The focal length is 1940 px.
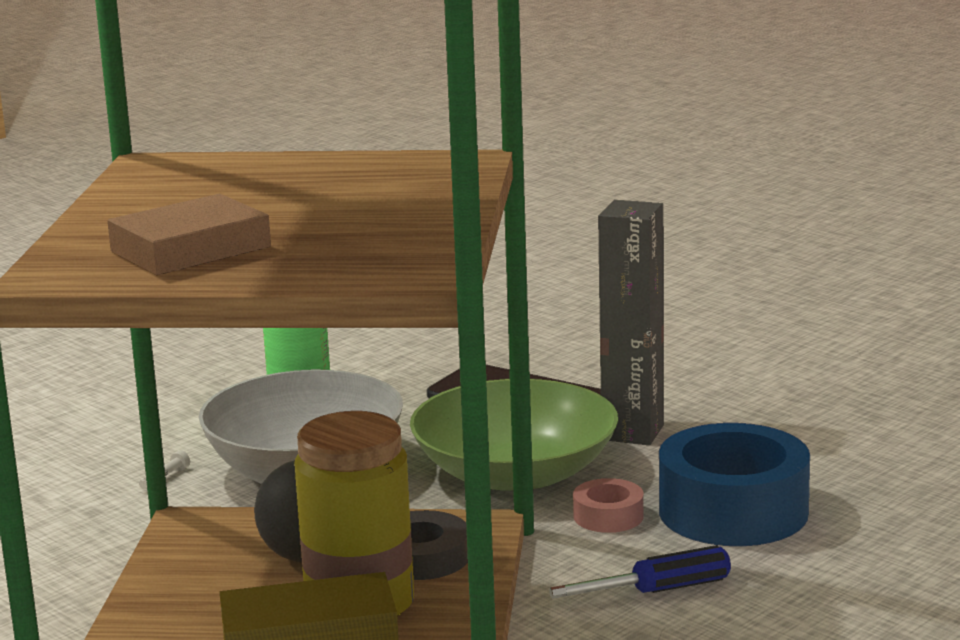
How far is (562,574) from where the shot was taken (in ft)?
4.436

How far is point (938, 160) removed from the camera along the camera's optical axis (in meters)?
2.268

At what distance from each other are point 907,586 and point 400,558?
35.0 centimetres

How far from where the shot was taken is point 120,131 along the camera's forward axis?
1.328 metres

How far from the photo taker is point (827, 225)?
205.6 cm

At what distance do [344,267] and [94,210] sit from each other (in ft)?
0.682

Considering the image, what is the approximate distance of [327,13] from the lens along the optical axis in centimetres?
318.8

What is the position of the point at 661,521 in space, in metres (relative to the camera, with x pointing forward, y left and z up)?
(1.423, -0.133, -0.148)

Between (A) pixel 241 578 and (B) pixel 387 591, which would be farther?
(A) pixel 241 578

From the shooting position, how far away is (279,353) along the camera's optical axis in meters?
1.587

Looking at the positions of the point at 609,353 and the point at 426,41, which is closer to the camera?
the point at 609,353

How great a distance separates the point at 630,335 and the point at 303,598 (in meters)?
0.420

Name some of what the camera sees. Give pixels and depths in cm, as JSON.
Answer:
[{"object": "bolt", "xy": [175, 463], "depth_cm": 152.5}, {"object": "box", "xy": [632, 317], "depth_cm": 151.4}]

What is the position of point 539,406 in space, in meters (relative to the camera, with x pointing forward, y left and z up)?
(1.565, -0.048, -0.070)

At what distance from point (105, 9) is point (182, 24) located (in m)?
1.883

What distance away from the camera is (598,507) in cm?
140.5

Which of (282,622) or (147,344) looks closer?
(282,622)

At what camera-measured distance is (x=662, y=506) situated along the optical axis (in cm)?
141.8
